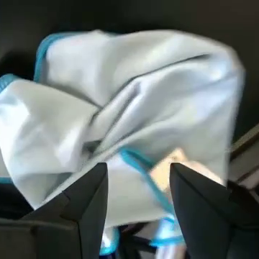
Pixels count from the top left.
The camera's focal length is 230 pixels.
Aligning the claw with the pale blue towel at (x=101, y=123) in the end effector's frame takes 22 millimeters to the left and 3 millimeters up.
Along the gripper's pointing direction, the pale blue towel at (x=101, y=123) lies ahead of the fingertips by 64 millimeters.
